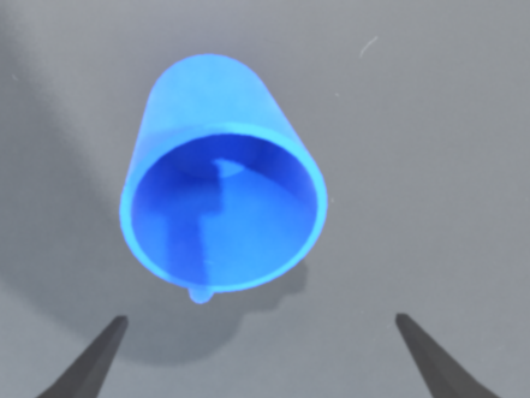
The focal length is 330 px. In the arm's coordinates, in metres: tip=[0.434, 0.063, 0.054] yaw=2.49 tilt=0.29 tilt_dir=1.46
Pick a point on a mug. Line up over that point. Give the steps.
Mug: at (219, 182)
Spot straight below the gripper: (231, 178)
Offset right in the picture ≈ -0.008 m
Offset up in the picture ≈ 0.003 m
Picture right, in the arm's axes = (cos(yaw), sin(yaw)) = (cos(2.49), sin(2.49)) = (-0.795, 0.606)
Picture up, in the arm's axes = (-sin(yaw), cos(yaw)) = (-0.606, -0.795)
Move = offset right · picture right + offset up · picture up = -0.008 · (-0.795, 0.606) + 0.003 · (-0.606, -0.795) = (0.005, -0.007) m
New position = tip + move = (0.434, 0.063) + (0.005, -0.007) = (0.439, 0.056) m
Distance to move = √(0.005² + (-0.007)²) = 0.009 m
Lined up before the move (within 0.02 m)? 0.009 < 0.02, so yes
